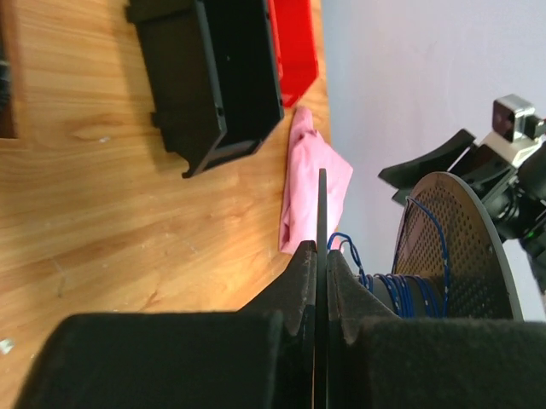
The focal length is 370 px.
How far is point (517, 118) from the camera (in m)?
0.387
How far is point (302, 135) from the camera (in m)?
0.588
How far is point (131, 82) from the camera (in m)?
0.323
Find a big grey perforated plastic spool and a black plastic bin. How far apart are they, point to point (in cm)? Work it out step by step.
Big grey perforated plastic spool: pixel (481, 294), depth ≈ 13.6 cm
Black plastic bin: pixel (205, 37), depth ≈ 29.5 cm
Difference across the image ≈ 23.0 cm
Depth difference = 29.5 − 13.6 = 15.9 cm
Total distance = √(difference across the image² + depth difference²) = √(23.0² + 15.9²) = 28.0 cm
